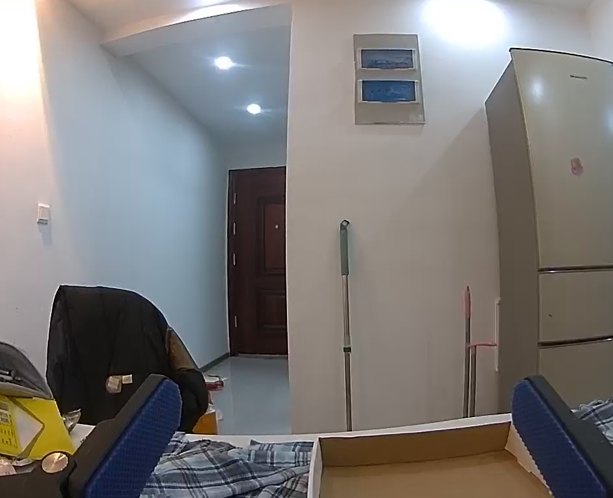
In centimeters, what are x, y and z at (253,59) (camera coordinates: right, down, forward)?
(-40.9, -137.5, 266.1)

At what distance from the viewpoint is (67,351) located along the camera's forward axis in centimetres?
124.7

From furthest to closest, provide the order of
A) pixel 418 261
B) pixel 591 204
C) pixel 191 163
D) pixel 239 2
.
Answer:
pixel 191 163
pixel 239 2
pixel 418 261
pixel 591 204

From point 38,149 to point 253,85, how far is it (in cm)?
187.2

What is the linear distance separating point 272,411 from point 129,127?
7.415 ft

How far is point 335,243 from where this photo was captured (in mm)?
1751

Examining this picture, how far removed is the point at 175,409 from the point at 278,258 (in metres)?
4.386

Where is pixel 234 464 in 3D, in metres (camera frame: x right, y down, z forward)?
(-0.087, 0.243, 0.402)

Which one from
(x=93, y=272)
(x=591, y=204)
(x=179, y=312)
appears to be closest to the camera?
(x=591, y=204)

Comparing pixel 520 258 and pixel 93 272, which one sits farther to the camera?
pixel 93 272

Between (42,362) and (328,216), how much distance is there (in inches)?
64.54

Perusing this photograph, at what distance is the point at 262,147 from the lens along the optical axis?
4.598 m

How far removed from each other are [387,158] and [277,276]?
289.6cm

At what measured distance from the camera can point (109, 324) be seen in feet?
4.404

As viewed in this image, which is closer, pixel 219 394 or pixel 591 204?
pixel 591 204

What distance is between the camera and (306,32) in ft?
6.102

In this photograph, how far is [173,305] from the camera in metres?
3.274

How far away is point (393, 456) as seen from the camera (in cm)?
40.4

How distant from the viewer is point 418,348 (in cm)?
164.2

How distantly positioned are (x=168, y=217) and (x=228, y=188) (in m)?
1.520

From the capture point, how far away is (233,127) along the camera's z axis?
157.74 inches

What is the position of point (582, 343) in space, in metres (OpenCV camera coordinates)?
(0.927, 0.319, 1.087)

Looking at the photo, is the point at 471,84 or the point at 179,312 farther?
the point at 179,312
